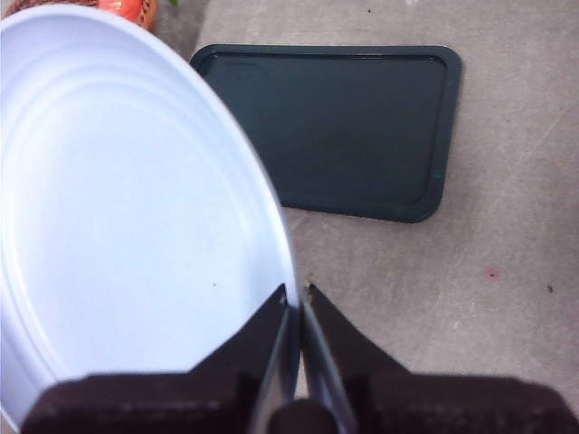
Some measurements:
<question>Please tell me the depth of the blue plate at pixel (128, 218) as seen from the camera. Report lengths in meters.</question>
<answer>0.172</answer>
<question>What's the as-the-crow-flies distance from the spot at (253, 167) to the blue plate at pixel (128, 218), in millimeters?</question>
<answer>84</answer>
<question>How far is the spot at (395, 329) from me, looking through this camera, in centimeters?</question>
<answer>30.2</answer>
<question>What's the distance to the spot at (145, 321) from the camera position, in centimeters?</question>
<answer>18.0</answer>
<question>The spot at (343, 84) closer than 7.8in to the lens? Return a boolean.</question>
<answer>false</answer>
